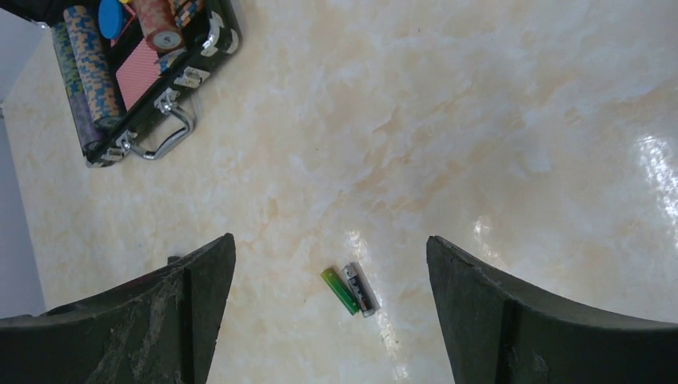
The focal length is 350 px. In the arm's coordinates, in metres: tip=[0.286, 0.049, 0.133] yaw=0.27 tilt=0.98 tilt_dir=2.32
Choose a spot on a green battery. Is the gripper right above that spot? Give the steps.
Green battery: pixel (330, 278)
Where the gripper would land: (426, 217)
Offset right in the picture ~ -0.080 m
Offset up in the picture ~ -0.056 m
Picture right, in the arm's axes = (cos(yaw), sin(yaw)) = (cos(0.27), sin(0.27)) = (0.964, 0.267)
Picture up, in the arm's axes = (-sin(yaw), cos(yaw)) = (-0.267, 0.964)
Move = offset right * picture right + offset up * picture up = -0.080 * (0.964, 0.267) + (-0.056) * (-0.267, 0.964) = (-0.062, -0.075) m
Target = tip + move = (0.286, 0.049) + (-0.062, -0.075) = (0.224, -0.026) m
Length of the move = sqrt((-0.062)**2 + (-0.075)**2) = 0.097 m
Lined up (within 0.02 m)? 0.097 >= 0.02, so no
